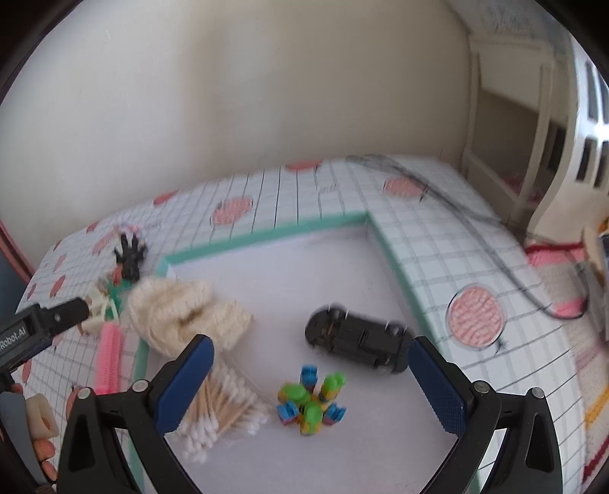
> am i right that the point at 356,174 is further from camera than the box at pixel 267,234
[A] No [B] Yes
[B] Yes
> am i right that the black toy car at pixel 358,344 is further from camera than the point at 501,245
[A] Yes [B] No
[B] No
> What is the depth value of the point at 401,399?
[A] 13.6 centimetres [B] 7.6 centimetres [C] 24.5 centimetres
[A] 13.6 centimetres
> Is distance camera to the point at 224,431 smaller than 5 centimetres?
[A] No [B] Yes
[A] No
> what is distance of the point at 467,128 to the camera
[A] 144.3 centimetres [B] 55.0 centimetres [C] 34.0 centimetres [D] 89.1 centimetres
[C] 34.0 centimetres
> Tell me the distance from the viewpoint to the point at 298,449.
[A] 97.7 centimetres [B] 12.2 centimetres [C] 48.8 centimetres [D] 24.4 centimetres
[B] 12.2 centimetres
